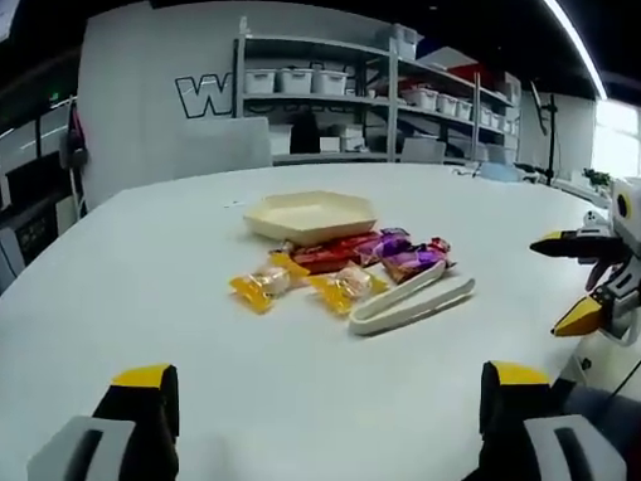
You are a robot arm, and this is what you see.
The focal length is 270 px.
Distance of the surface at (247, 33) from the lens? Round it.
Approximately 160 cm.
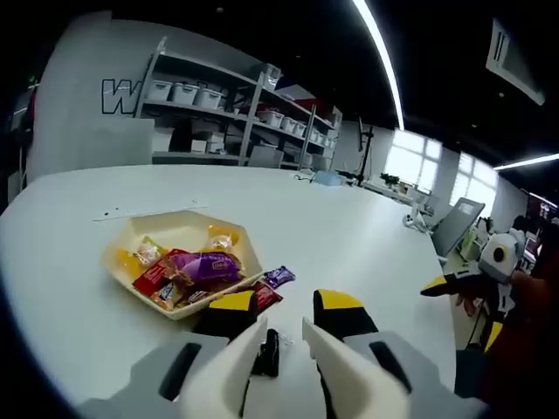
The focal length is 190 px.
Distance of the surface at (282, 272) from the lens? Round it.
Approximately 24 cm.
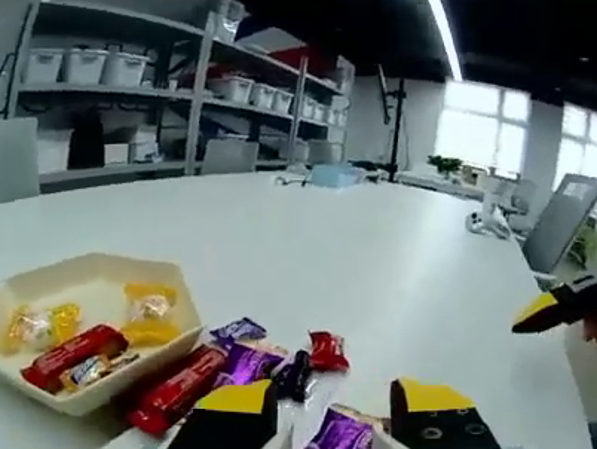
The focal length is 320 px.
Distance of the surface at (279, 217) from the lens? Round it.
Approximately 66 cm.
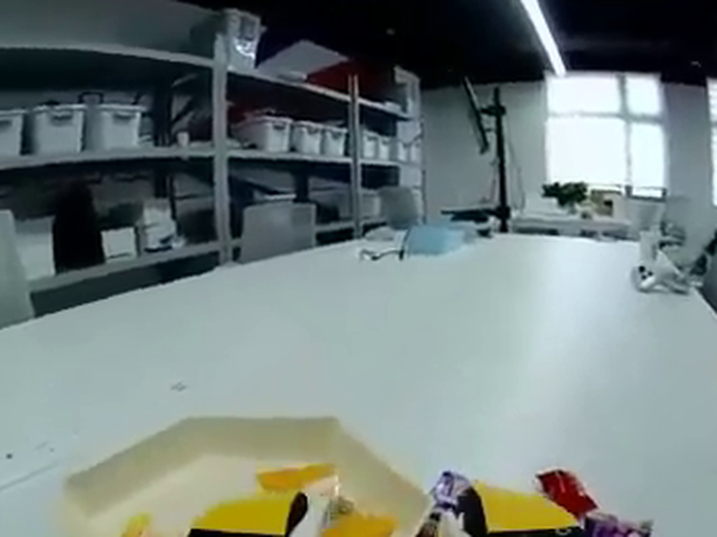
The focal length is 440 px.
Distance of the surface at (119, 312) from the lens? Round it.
Approximately 74 cm.
